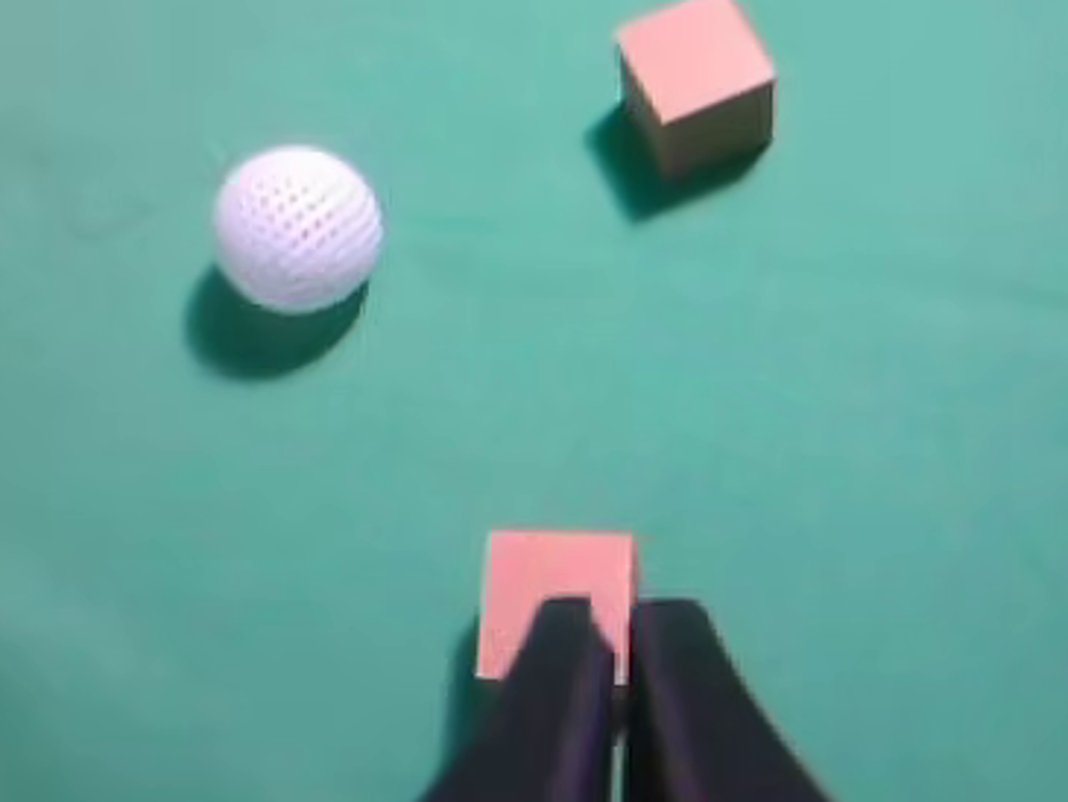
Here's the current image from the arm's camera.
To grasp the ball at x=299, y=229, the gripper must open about 3.9 centimetres.
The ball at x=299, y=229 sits 33.5 centimetres from the camera.
